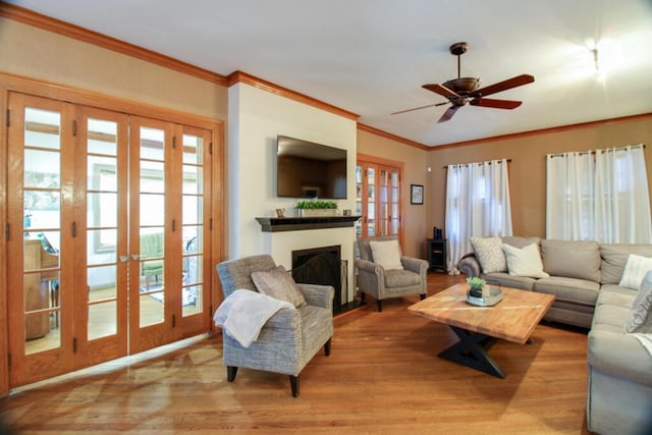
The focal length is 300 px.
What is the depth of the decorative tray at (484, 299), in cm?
268.9
